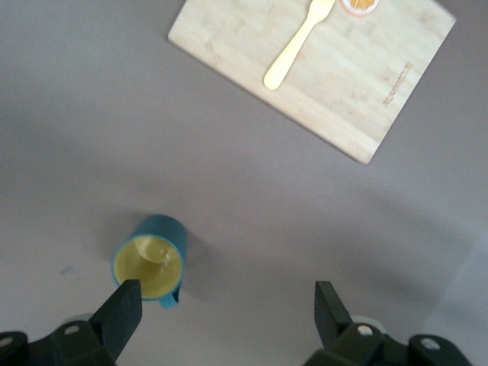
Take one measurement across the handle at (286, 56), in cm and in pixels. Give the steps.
Actual size ≈ 10.8 cm
Edge pixels: (267, 88), (310, 17)
Size in pixels = √((310 - 267)² + (88 - 17)²) = 83 px
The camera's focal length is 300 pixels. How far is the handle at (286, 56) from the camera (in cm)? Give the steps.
Distance = focal length × actual size / size in pixels = 300 × 10.8 / 83 = 39.0 cm
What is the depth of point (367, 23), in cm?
40.2
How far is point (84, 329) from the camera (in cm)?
10.5
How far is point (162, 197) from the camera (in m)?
0.422
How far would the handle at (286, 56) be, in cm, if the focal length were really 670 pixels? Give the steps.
Distance = focal length × actual size / size in pixels = 670 × 10.8 / 83 = 87.2 cm
